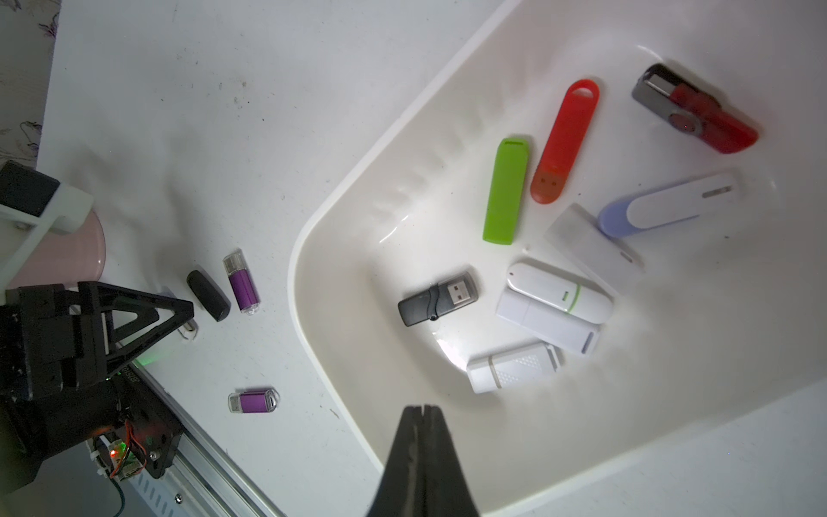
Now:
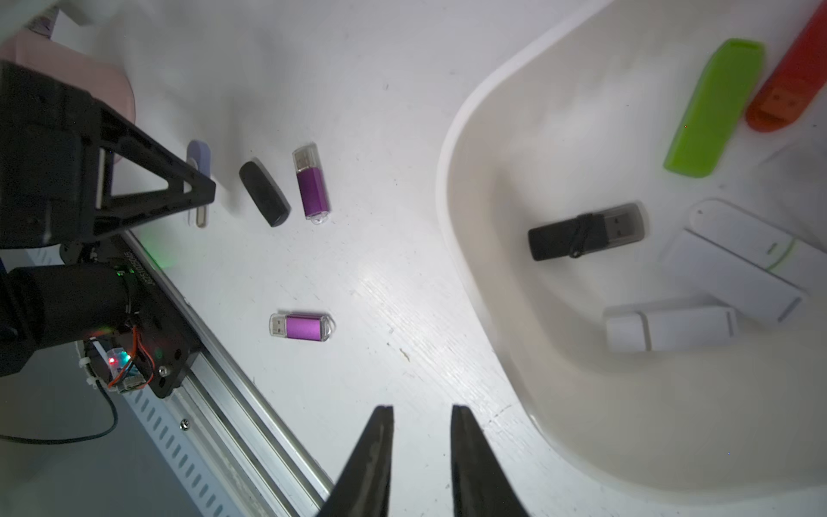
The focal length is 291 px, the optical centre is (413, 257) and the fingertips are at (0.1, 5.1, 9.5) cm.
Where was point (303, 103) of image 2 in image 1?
[226, 217]
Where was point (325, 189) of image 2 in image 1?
[253, 285]
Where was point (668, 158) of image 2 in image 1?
[484, 232]
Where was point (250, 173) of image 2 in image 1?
[195, 280]
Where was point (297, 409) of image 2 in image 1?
[263, 472]
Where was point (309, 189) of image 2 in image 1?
[240, 287]
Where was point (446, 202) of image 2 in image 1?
[298, 318]
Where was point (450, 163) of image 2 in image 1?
[295, 288]
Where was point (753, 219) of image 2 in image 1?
[549, 274]
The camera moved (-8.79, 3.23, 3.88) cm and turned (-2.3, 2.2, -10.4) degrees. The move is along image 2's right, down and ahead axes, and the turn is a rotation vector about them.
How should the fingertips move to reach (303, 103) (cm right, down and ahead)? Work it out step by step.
Same point in image 1: (226, 217)
Lens distortion: small
With the camera's turn undone = (226, 217) rotated by (2.3, -2.2, 10.4) degrees = (220, 169)
Shift in x = 220 − 303 = -83 px
Pixels from centre = 220 − 413 = -193 px
Depth = (focal length × move right − pixels from centre × move ahead) ÷ shift = (291 × (-8.79) − (-193) × 3.88) ÷ (-83) = (-2557.89 − (-748.84)) ÷ (-83) = -1809.05 ÷ (-83) = 21.8 cm
Right of the camera ≈ -8.3 cm
Down from the camera ≈ -10.8 cm
From the fingertips = (right, down, depth) − fingertips = (-8.3, -10.8, 21.8) − (0.1, 5.1, 9.5) = (-8.4, -15.9, 12.3) cm
Between the fingers? no
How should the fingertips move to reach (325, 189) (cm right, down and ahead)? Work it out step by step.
Same point in image 1: (253, 285)
Lens distortion: small
With the camera's turn undone = (253, 285) rotated by (2.3, -2.2, 10.4) degrees = (237, 243)
Shift in x = 237 − 325 = -88 px
Pixels from centre = 237 − 413 = -176 px
Depth = (focal length × move right − pixels from centre × move ahead) ÷ shift = (291 × (-8.79) − (-176) × 3.88) ÷ (-88) = (-2557.89 − (-682.88)) ÷ (-88) = -1875.01 ÷ (-88) = 21.3 cm
Right of the camera ≈ -6.5 cm
Down from the camera ≈ -4.6 cm
From the fingertips = (right, down, depth) − fingertips = (-6.5, -4.6, 21.3) − (0.1, 5.1, 9.5) = (-6.6, -9.7, 11.8) cm
Between the fingers? no
